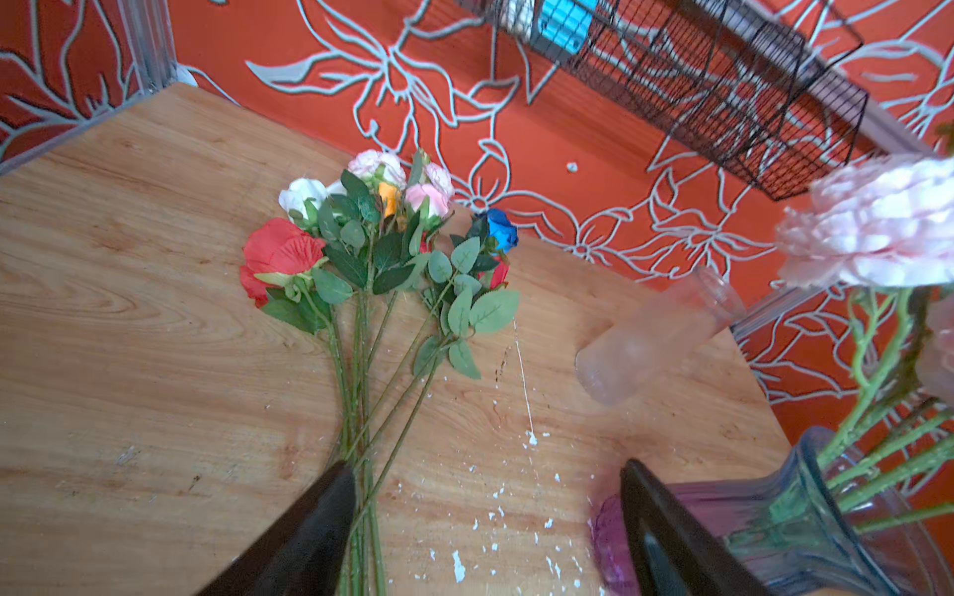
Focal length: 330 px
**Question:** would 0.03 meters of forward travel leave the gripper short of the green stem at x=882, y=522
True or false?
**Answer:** True

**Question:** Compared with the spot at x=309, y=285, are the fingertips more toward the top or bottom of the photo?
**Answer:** The fingertips are nearer the bottom of the photo than the spot at x=309, y=285.

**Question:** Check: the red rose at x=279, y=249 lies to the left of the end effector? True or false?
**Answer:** True

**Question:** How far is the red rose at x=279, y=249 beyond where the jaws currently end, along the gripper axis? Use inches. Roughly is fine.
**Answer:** 10 inches ahead.

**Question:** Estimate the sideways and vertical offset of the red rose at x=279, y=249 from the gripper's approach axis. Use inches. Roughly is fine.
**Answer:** It's 8 inches left and 1 inch down.

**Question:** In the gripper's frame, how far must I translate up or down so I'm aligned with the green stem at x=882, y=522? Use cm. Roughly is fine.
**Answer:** It's 15 centimeters down.

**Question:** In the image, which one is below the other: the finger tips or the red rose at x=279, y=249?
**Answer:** In the image, the finger tips are below the red rose at x=279, y=249.

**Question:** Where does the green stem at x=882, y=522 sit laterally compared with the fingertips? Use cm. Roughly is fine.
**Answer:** Maybe 27 centimeters right.

